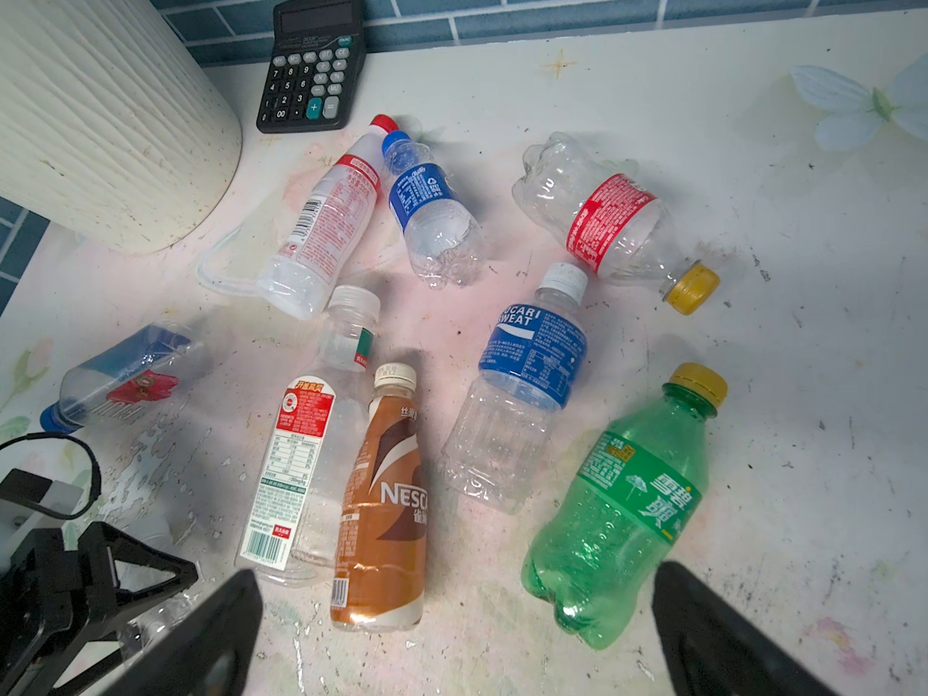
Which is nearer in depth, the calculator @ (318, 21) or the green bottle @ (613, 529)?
Should be the green bottle.
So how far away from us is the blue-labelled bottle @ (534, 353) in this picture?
Looks like 0.247 m.
